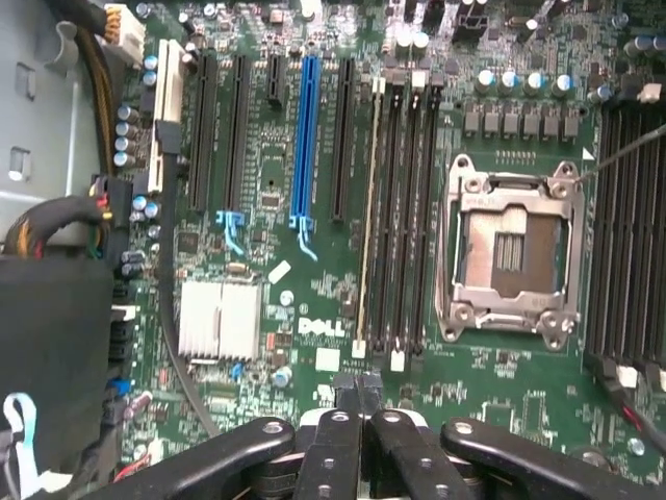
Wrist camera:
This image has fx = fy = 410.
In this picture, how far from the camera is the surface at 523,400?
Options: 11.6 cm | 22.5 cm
22.5 cm
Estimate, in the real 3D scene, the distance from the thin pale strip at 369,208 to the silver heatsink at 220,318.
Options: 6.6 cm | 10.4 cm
10.4 cm
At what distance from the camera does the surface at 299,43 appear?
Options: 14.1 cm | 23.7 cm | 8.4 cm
23.7 cm
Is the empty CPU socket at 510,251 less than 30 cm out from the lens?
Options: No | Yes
Yes
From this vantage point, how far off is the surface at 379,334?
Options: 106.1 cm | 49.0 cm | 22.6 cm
22.6 cm
